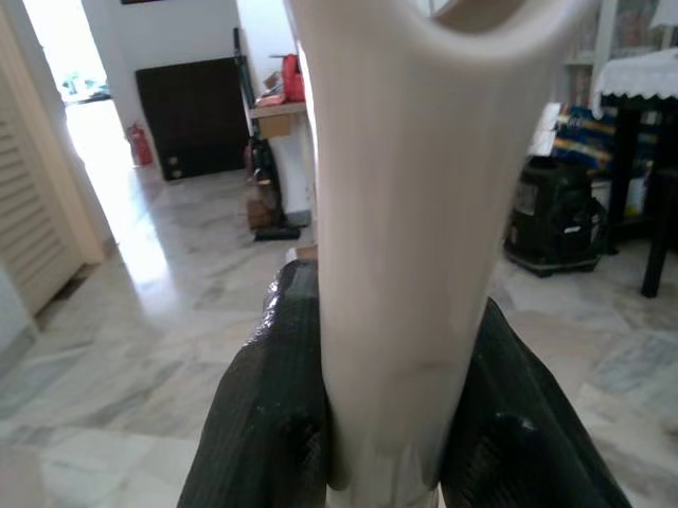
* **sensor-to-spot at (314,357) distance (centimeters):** 6.2
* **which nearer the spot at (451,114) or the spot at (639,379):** spot at (451,114)
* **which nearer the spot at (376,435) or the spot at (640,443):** spot at (376,435)
